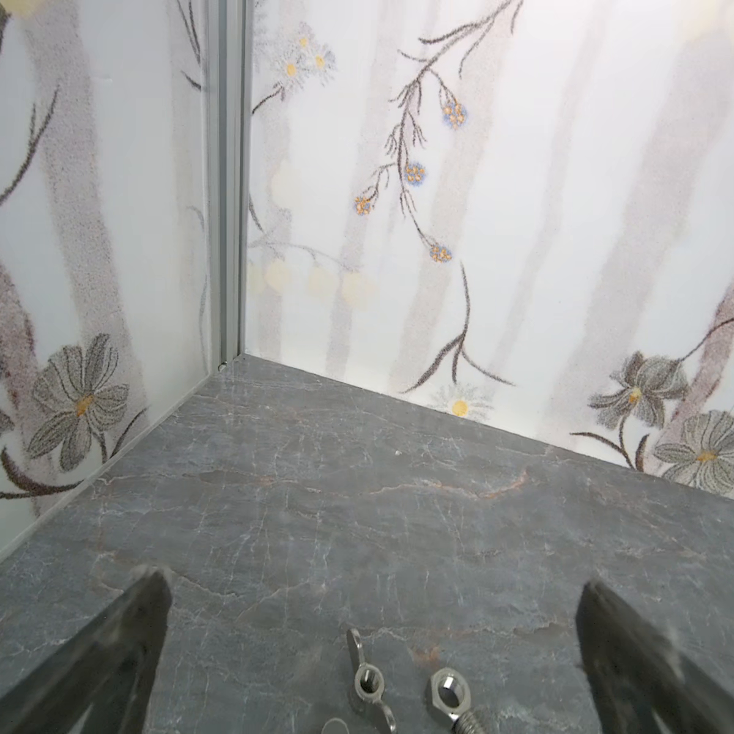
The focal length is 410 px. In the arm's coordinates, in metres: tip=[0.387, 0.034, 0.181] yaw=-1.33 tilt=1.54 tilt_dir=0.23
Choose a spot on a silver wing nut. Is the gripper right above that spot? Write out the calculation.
Silver wing nut: pixel (367, 682)
Going straight down, the gripper lands: below the image
Offset right in the image: about 0.029 m
Offset up in the image: about 0.068 m
Image right, in the arm's axes = (cos(yaw), sin(yaw)) = (cos(-1.33), sin(-1.33)) = (0.238, -0.971)
Image up, in the arm's axes = (-sin(yaw), cos(yaw)) = (0.971, 0.238)
Move = offset right * image right + offset up * image up = 0.029 * (0.238, -0.971) + 0.068 * (0.971, 0.238) = (0.073, -0.012) m
New position = tip + move = (0.387, 0.034) + (0.073, -0.012) = (0.460, 0.022) m
Length of the move = sqrt(0.073^2 + (-0.012)^2) = 0.074 m
Lined up (within 0.02 m)? 0.074 >= 0.02, so no
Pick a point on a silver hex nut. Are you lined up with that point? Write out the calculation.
Silver hex nut: pixel (447, 690)
Going straight down, the gripper lands: below the image
Offset right in the image: about 0.079 m
Offset up in the image: about 0.071 m
Image right, in the arm's axes = (cos(yaw), sin(yaw)) = (cos(-1.33), sin(-1.33)) = (0.238, -0.971)
Image up, in the arm's axes = (-sin(yaw), cos(yaw)) = (0.971, 0.238)
Move = offset right * image right + offset up * image up = 0.079 * (0.238, -0.971) + 0.071 * (0.971, 0.238) = (0.088, -0.060) m
New position = tip + move = (0.387, 0.034) + (0.088, -0.060) = (0.475, -0.026) m
Length of the move = sqrt(0.088^2 + (-0.060)^2) = 0.107 m
Lined up (within 0.02 m)? 0.107 >= 0.02, so no
